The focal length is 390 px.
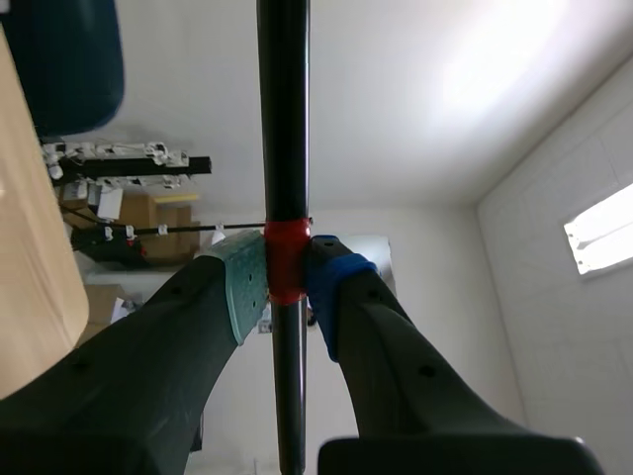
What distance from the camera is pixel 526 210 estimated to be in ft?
7.72

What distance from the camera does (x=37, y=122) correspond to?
0.57 metres

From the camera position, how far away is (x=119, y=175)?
73.02 inches

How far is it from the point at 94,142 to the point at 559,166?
235.3 cm

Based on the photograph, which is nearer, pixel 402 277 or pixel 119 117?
pixel 119 117

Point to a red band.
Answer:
[287, 258]

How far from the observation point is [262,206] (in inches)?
104.51

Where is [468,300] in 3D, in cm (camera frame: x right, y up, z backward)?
(102.6, -45.7, -271.7)

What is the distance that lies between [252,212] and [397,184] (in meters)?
1.01

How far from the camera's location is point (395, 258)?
2778 mm

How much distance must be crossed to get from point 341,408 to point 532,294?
1.36 meters

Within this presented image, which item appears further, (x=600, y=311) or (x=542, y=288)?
(x=542, y=288)

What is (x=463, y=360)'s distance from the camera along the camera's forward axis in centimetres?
258.2

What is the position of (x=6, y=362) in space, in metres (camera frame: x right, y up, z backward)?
(-0.359, -0.144, -0.433)

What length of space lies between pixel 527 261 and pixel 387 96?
4.613ft

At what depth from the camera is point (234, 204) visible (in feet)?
8.47

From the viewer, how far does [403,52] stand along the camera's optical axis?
149.7 centimetres

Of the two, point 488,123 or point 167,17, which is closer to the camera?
point 167,17
